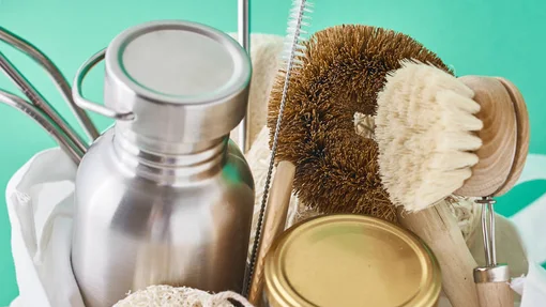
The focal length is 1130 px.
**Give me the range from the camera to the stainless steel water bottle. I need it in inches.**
About 18 inches.

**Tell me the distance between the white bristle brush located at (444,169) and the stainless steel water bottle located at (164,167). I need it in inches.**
About 5 inches.

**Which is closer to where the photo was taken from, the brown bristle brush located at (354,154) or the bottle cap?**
The bottle cap.

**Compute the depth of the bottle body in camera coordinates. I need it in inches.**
About 18 inches.

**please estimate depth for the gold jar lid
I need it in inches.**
About 18 inches.

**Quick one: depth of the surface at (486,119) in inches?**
About 19 inches.

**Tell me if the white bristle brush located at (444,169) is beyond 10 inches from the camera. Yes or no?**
Yes.

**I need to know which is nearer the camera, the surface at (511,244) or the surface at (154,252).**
The surface at (154,252).

